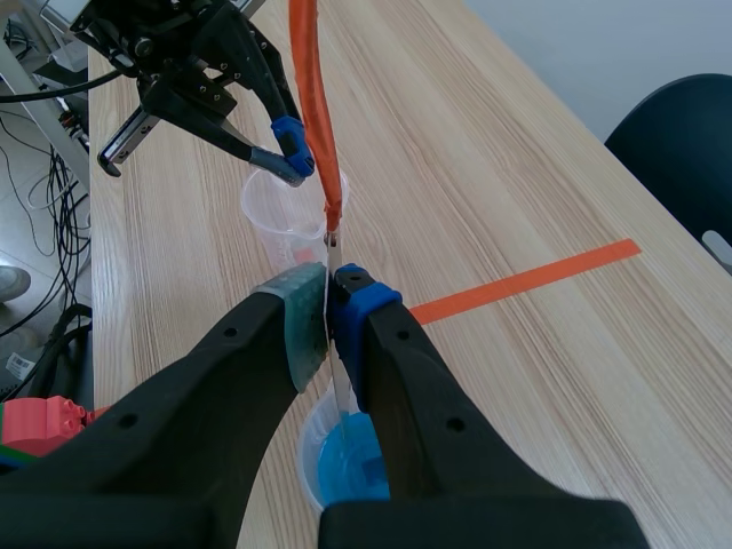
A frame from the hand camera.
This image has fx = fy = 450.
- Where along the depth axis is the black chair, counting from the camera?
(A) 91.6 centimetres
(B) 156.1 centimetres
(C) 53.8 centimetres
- C
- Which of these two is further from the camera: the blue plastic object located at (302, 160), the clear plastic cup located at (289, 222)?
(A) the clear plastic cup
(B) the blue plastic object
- A
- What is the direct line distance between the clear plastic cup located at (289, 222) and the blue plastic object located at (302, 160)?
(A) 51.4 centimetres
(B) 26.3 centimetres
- B
